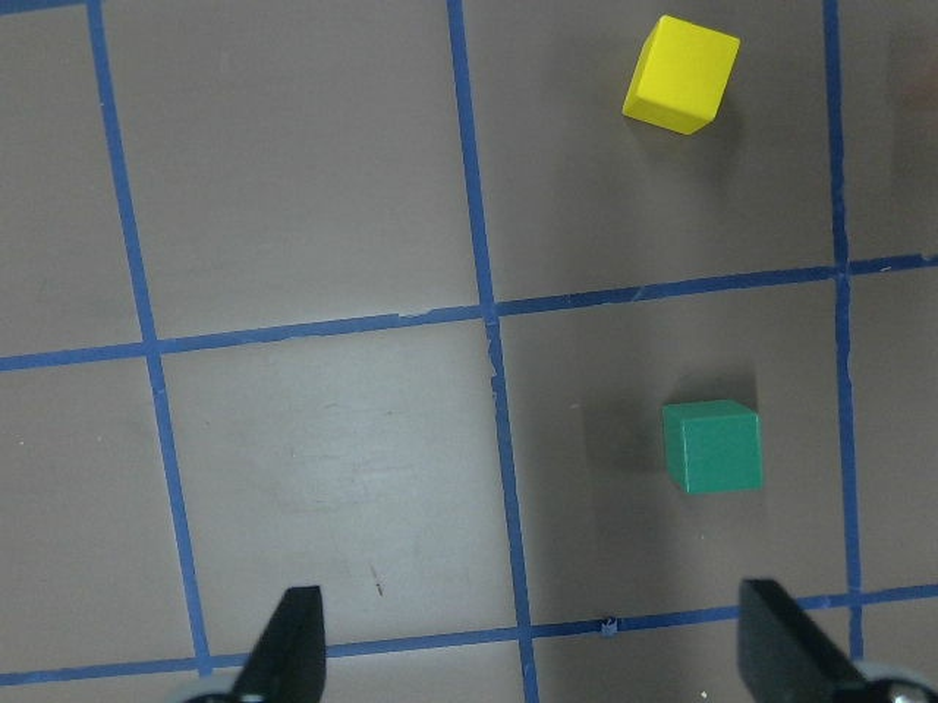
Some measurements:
To center the yellow block at (685, 62) on the tool axis, the gripper moves eleven centimetres to the right and twenty centimetres up.
The axial distance from the jaws to the green block at (711, 438) is twenty-six centimetres.
Measured left/right from the fingertips, the green block at (711, 438) sits thirteen centimetres to the right.
The gripper's remaining advance to be level with the yellow block at (685, 62) is twenty-six centimetres.
